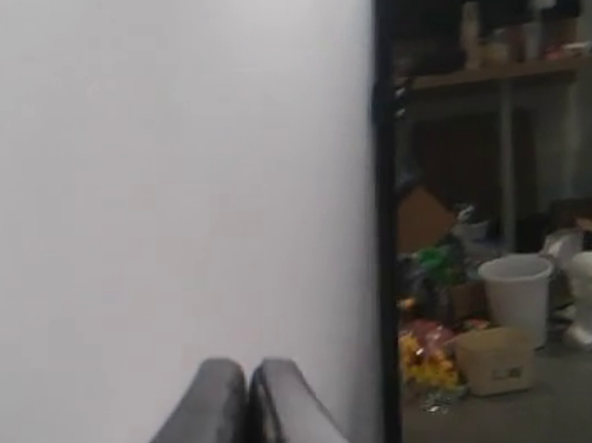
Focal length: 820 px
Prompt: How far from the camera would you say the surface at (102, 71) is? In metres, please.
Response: 0.68m

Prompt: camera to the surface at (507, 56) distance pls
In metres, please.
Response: 3.82m

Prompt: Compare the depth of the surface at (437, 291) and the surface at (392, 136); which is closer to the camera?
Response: the surface at (392, 136)

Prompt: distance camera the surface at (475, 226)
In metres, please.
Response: 4.04m

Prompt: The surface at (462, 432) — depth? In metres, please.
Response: 2.55m

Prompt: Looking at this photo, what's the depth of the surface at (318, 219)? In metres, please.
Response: 0.77m

